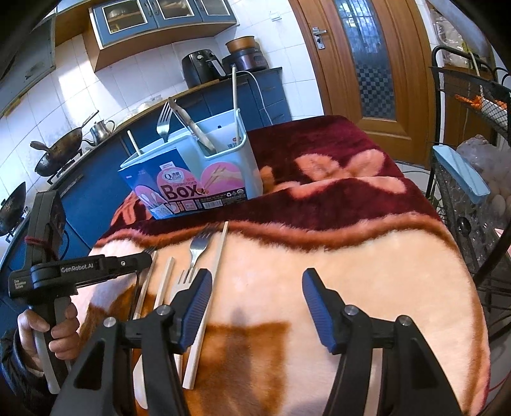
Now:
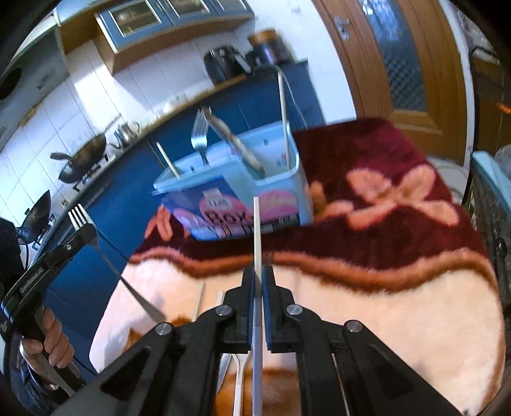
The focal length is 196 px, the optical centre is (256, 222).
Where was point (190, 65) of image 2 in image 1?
[169, 67]
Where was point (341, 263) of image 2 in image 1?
[281, 226]
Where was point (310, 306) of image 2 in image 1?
[249, 264]
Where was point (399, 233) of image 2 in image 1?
[340, 200]
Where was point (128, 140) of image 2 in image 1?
[102, 137]
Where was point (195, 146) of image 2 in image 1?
[159, 132]
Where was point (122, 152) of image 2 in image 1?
[95, 147]
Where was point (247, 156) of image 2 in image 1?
[201, 138]
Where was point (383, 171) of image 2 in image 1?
[331, 154]
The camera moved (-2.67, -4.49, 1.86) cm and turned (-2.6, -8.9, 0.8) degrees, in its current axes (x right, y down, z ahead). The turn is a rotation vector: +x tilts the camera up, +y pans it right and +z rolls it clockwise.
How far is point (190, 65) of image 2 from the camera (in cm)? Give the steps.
Same point in image 1: (169, 67)
Lens distortion: too large to triangulate
Depth by eye ≈ 102.3 cm
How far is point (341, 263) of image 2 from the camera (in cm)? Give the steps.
Same point in image 1: (281, 226)
Lens distortion: too large to triangulate
Depth by eye ≈ 17.3 cm
